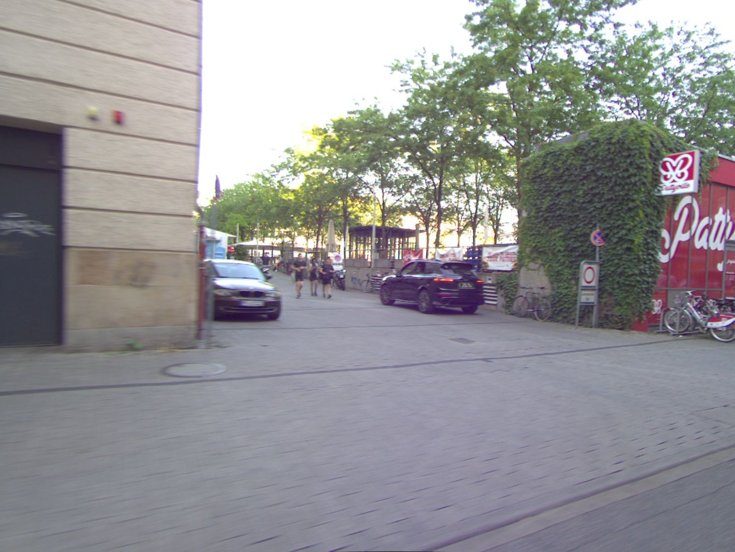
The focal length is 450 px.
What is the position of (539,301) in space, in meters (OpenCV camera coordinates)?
(5.49, 0.79, 14.08)

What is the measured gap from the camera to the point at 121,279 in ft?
22.8

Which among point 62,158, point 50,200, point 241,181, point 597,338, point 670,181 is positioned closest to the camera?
point 62,158

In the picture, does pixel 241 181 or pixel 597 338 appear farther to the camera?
pixel 241 181

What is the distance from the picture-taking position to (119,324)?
694 cm

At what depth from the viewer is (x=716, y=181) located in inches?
530

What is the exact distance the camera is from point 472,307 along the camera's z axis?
14.9m

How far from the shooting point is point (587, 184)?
12.3 meters

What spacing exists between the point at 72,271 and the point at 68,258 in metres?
0.18

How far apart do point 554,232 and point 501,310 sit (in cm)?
330

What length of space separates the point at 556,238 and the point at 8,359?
12827 millimetres

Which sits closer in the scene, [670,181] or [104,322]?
[104,322]

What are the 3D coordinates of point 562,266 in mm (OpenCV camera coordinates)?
(5884, -275, 13303)

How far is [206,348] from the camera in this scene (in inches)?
290

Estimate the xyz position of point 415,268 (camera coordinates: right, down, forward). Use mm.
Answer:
(1667, -230, 15333)

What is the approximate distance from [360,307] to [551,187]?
706cm

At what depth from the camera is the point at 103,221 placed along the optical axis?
6838 mm

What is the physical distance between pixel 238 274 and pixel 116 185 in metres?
6.18

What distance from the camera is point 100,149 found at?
681 centimetres

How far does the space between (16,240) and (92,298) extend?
140 centimetres

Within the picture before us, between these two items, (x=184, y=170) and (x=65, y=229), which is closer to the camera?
(x=65, y=229)

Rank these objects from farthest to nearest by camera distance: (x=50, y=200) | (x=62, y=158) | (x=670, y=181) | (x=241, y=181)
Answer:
(x=241, y=181), (x=670, y=181), (x=50, y=200), (x=62, y=158)

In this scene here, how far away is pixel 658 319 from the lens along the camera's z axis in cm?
1148
